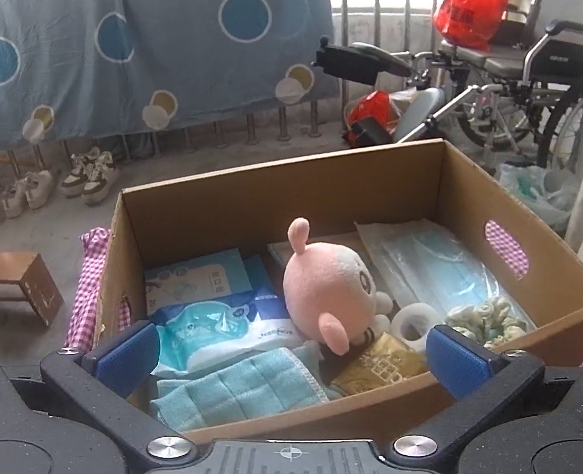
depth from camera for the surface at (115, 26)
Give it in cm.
About 133.7 centimetres.
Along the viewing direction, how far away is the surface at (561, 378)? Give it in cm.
About 7.6 centimetres.
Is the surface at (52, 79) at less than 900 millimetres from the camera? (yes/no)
No.
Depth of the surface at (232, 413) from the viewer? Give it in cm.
About 27.2 centimetres.
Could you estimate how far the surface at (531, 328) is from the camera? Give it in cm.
About 33.8 centimetres.
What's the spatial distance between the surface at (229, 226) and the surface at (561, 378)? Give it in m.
About 0.380 metres.
